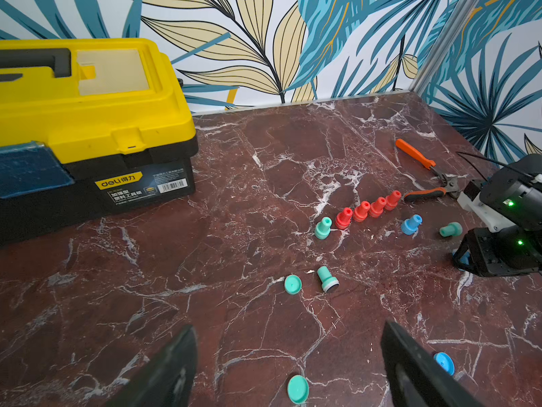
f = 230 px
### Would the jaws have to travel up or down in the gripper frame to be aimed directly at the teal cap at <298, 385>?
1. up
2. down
2

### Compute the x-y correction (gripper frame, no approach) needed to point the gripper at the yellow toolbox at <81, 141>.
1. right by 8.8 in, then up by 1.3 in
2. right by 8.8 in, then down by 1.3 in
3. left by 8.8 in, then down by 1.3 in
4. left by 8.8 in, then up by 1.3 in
4

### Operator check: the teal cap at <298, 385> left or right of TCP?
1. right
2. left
1

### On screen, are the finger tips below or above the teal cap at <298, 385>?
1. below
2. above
2

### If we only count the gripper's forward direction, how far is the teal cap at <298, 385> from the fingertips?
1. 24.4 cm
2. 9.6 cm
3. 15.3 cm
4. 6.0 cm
2

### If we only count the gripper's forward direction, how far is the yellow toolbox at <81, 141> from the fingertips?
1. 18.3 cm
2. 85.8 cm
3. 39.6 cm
1

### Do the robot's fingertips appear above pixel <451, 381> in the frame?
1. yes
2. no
1

